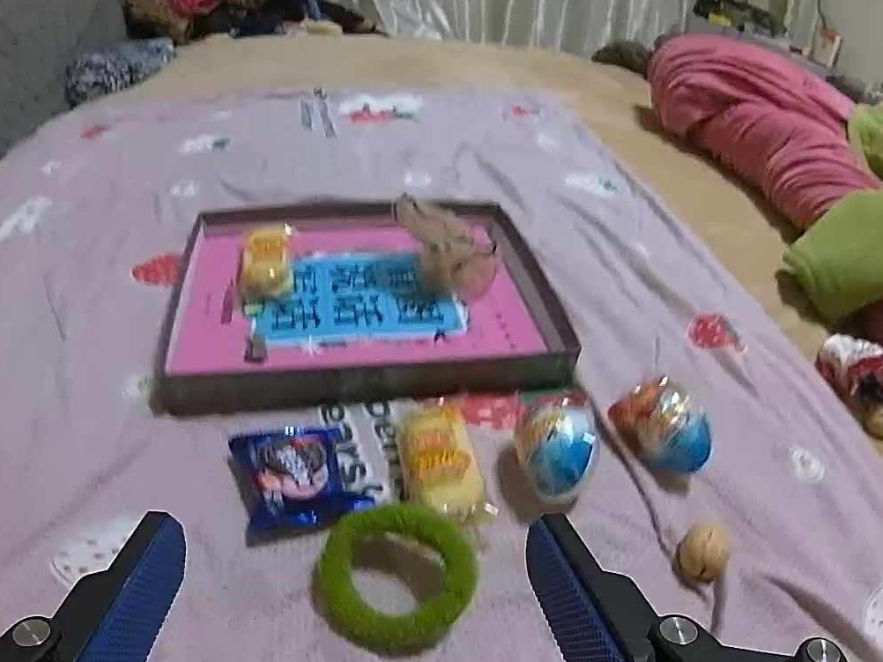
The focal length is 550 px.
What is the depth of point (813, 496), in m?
0.286
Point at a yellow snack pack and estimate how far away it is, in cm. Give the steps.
Location: (435, 445)
Opposite edges: (405, 474), (475, 456)
Size in pixels = sqrt((475 - 405)^2 + (474 - 456)^2) = 72 px
Physical size ≈ 4.1 cm
Depth = focal length * physical size / size in pixels = 550 * 4.1 / 72 = 31.3 cm
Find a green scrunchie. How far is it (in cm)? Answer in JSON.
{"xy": [352, 616], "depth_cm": 24.8}
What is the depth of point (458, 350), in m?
0.412
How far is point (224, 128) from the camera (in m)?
0.743
